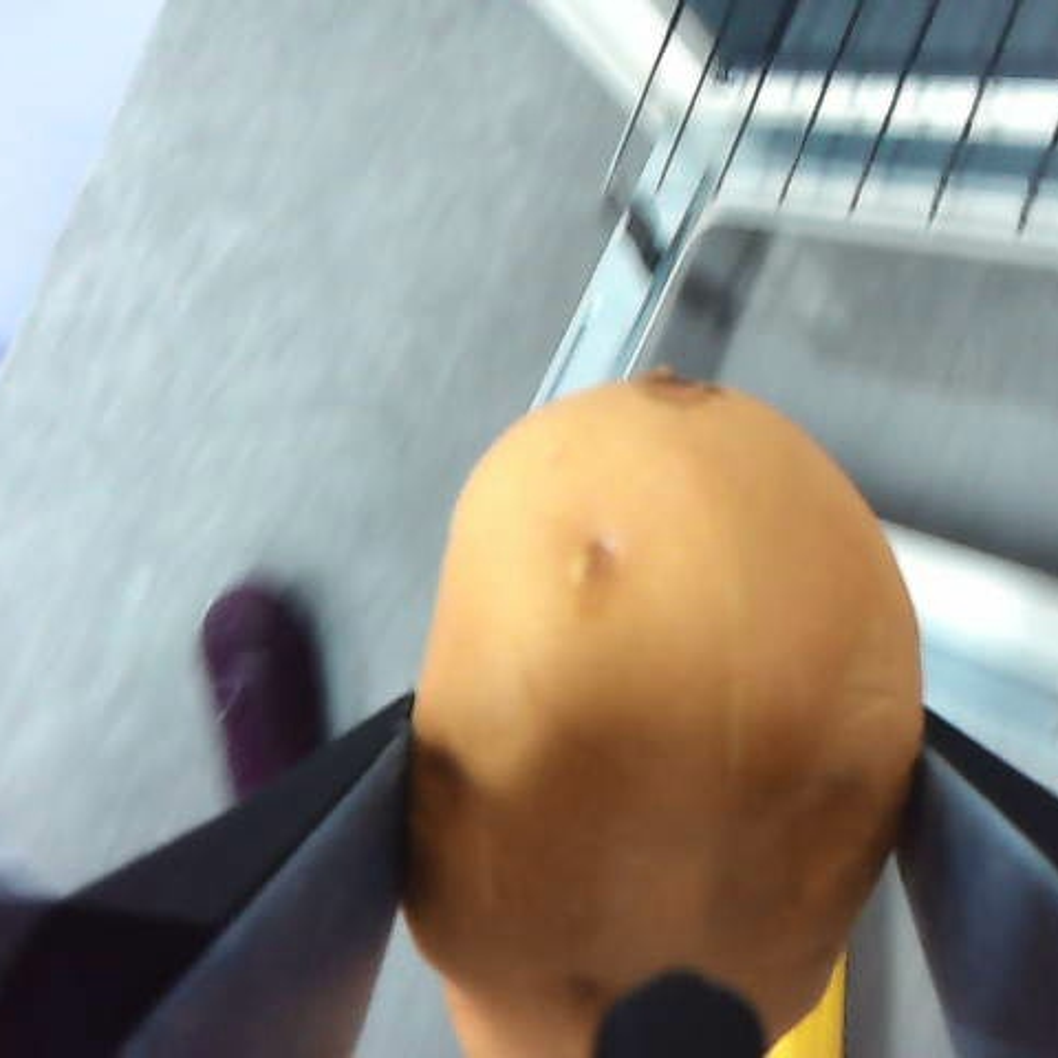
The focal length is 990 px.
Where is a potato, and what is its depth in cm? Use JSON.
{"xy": [666, 715], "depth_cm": 9.1}
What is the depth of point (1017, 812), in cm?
9.8
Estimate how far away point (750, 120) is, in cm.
34.8
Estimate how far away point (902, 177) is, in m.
0.318
